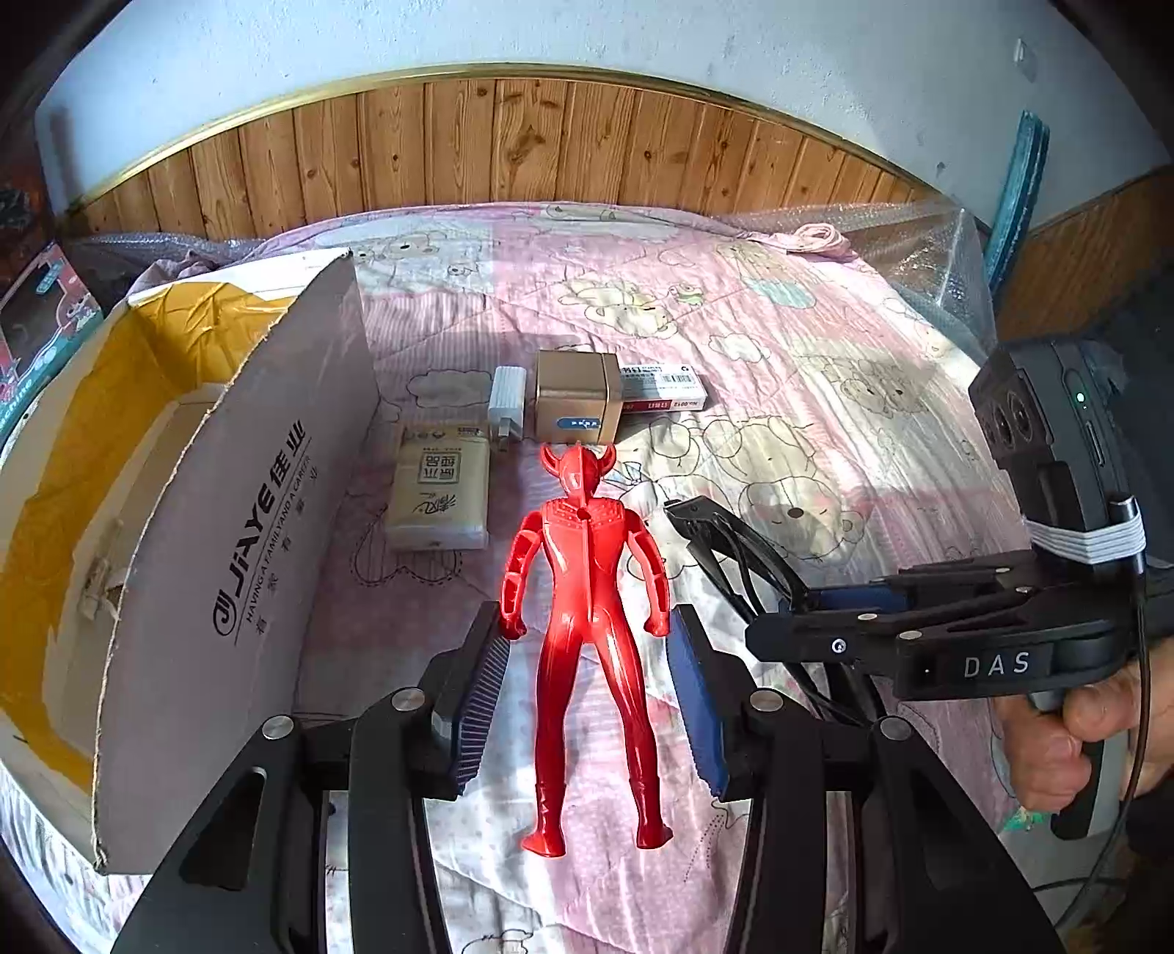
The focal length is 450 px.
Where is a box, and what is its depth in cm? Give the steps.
Position in the image: (580, 392)
Endpoints: (536, 396), (621, 398)
Apparent span = sqrt((621 - 536)**2 + (398 - 396)**2) = 85 px
True span ~ 5.1 cm
Depth = focal length * true span / apparent span = 450 * 5.1 / 85 = 27.0 cm
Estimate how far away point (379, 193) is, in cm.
47.3
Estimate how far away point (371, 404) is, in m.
0.283
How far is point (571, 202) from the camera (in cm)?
54.6
